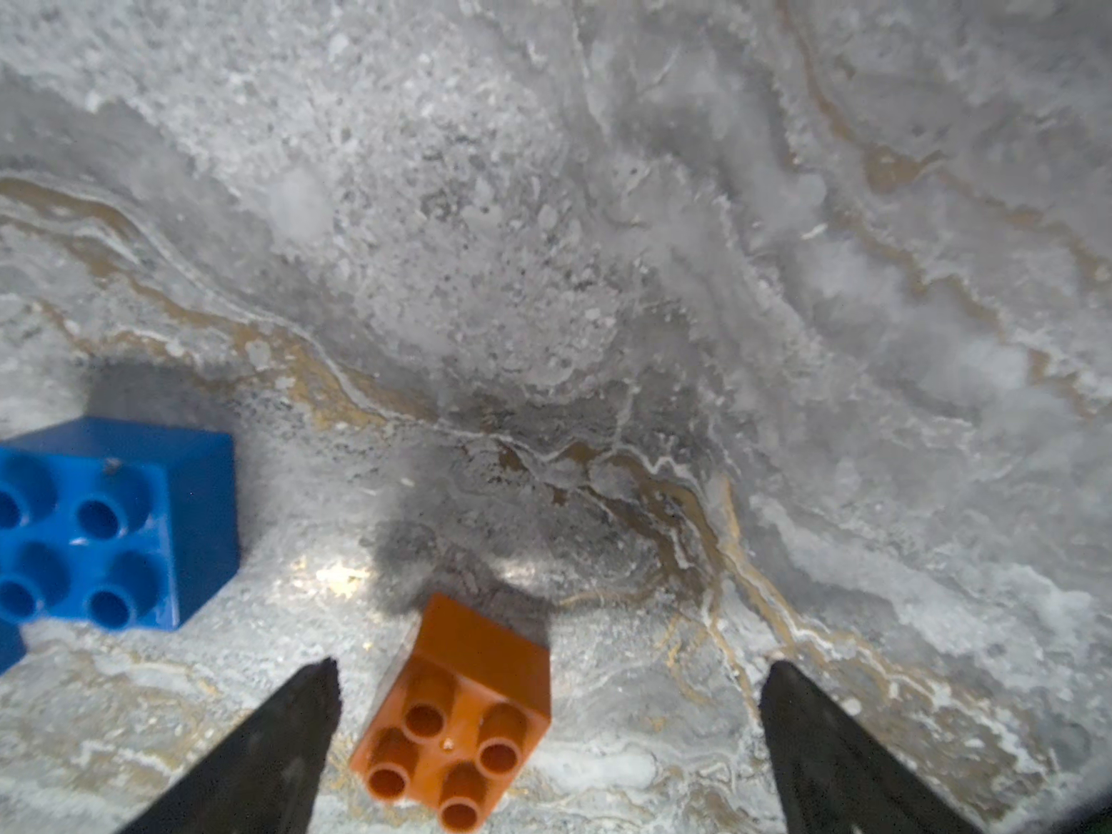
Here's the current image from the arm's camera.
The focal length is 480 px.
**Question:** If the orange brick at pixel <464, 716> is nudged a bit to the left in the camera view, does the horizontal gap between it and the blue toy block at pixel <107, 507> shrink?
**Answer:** yes

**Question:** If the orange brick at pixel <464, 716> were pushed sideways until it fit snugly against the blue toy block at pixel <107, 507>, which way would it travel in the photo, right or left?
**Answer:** left

